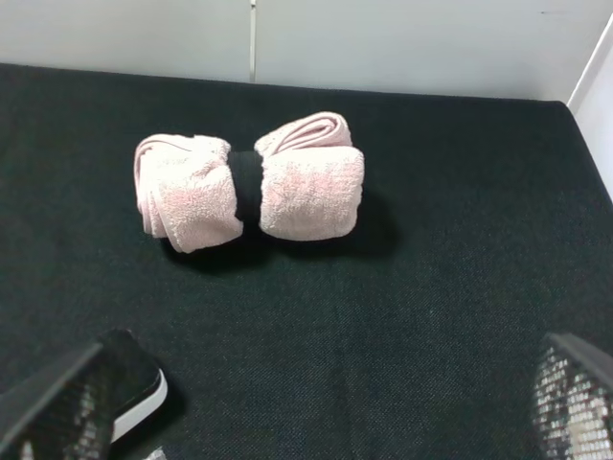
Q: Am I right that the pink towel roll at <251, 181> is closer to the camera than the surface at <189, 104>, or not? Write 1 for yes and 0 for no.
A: 1
